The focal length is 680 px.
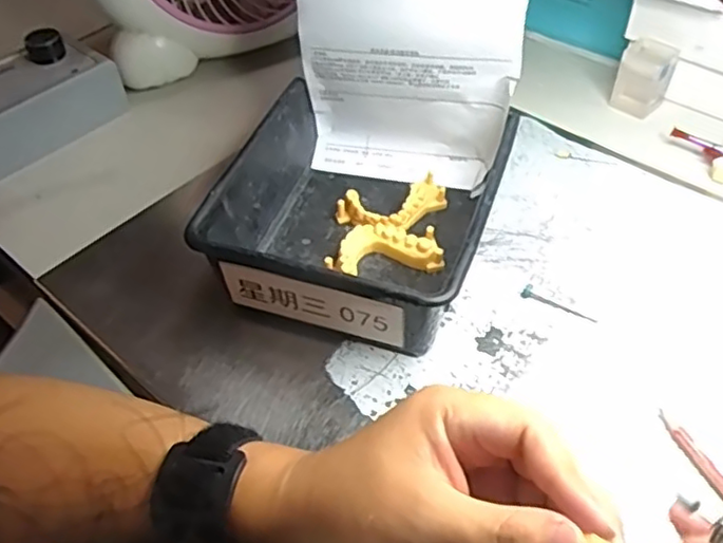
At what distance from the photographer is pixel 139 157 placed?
2.042 feet

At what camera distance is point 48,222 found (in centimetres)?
58.0

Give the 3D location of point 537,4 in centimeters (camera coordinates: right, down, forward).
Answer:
(16.5, -24.9, 64.3)

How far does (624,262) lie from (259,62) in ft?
1.253

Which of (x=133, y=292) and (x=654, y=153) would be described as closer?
(x=133, y=292)

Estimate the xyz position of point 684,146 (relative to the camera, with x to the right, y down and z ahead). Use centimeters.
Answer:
(24.6, -9.5, 52.1)

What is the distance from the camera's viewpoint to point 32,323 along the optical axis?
440mm

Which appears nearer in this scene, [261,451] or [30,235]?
[261,451]

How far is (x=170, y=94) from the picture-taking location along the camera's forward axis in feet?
2.020

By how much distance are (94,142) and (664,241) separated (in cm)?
46.1

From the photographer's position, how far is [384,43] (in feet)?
1.475

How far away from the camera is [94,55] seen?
1.881ft

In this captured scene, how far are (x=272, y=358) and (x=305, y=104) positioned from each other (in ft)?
0.643

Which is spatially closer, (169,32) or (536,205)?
(536,205)

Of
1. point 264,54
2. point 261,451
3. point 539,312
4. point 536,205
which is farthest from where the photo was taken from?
point 264,54

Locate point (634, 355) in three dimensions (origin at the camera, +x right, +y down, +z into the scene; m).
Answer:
(0.160, 0.049, 0.396)

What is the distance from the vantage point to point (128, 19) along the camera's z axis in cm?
56.7

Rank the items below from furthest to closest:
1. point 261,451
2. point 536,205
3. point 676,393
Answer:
point 536,205
point 676,393
point 261,451

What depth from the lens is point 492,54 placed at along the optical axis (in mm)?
435

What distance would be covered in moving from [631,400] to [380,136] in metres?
0.263

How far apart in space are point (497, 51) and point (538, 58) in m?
0.200

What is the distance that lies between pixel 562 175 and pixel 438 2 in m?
0.164

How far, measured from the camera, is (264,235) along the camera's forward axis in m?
0.466
